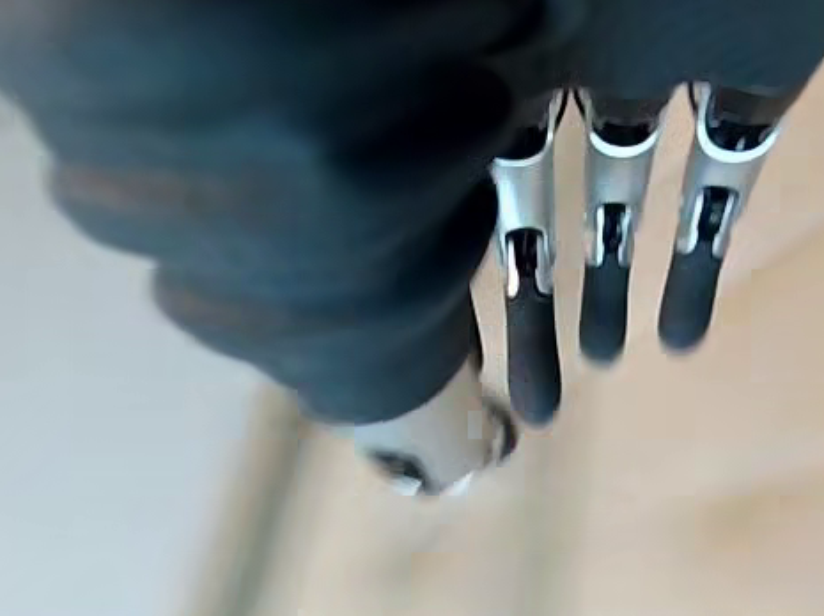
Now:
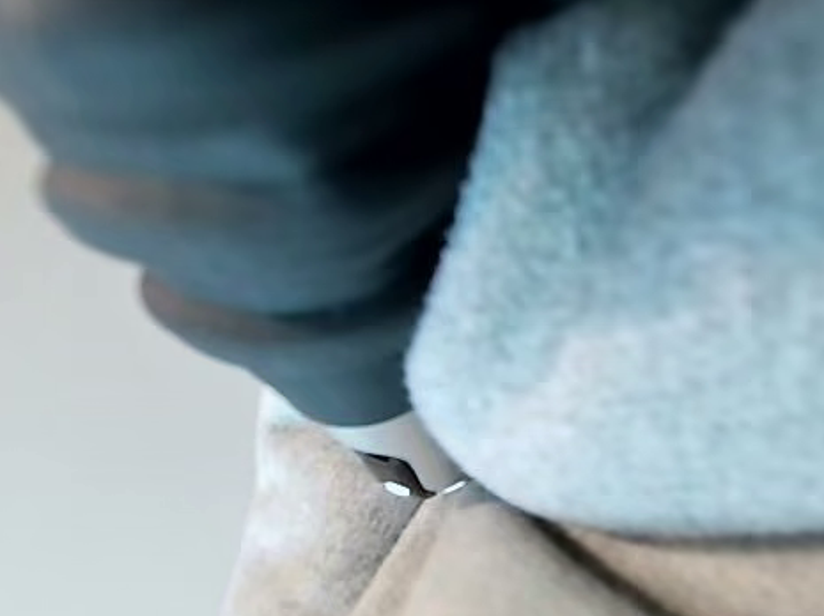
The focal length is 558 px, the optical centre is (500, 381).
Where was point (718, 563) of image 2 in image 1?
out of view
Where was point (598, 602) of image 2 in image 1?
out of view
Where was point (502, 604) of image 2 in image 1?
out of view
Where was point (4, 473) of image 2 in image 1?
out of view
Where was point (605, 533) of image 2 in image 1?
out of view
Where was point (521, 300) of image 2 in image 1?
out of view
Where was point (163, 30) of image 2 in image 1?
on the gripper
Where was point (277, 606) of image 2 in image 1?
out of view
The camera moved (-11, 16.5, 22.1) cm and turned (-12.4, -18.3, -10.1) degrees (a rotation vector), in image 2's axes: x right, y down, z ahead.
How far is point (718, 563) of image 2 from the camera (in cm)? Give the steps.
Same point in image 1: out of view, so can't triangulate
Depth ≈ 6.3 cm
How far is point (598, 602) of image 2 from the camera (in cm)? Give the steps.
Same point in image 1: out of view, so can't triangulate
Depth ≈ 6.8 cm
